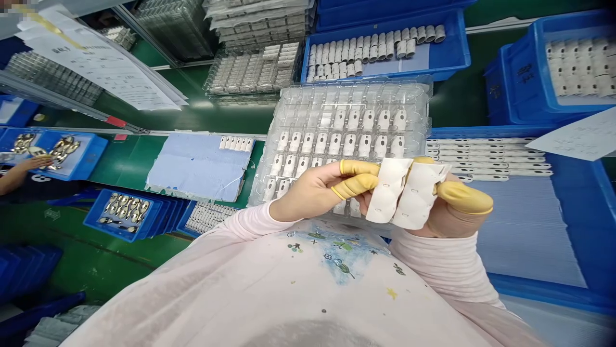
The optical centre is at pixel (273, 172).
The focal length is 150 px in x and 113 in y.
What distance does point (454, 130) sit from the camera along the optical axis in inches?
20.40

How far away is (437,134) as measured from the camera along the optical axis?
519 millimetres

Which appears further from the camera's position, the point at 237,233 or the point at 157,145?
the point at 157,145

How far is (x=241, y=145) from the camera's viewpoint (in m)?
0.668

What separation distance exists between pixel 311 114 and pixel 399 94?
22.5 centimetres

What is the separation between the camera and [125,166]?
887mm

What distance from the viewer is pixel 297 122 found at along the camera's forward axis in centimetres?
42.5

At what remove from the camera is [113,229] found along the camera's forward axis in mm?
1293

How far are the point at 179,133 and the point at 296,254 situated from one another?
0.905 m

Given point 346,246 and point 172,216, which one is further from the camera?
point 172,216

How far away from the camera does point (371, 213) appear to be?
0.462ft

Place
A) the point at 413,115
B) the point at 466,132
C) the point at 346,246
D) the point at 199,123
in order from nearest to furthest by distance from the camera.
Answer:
1. the point at 346,246
2. the point at 413,115
3. the point at 466,132
4. the point at 199,123

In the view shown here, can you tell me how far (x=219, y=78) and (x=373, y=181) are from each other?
1046 millimetres

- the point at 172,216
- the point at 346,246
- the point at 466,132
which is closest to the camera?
the point at 346,246

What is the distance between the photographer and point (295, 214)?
0.559ft

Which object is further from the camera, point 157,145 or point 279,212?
point 157,145

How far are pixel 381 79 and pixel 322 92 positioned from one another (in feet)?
0.468

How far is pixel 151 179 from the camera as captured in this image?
77.4cm

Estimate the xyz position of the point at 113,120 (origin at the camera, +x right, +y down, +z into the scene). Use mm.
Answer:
(-803, -346, 756)

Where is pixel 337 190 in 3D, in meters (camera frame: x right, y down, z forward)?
(0.061, 0.023, 0.146)

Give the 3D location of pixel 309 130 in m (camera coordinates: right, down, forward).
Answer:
(0.097, -0.150, 0.410)

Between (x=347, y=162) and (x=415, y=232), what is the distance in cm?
14.7

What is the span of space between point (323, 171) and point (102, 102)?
1.737 metres
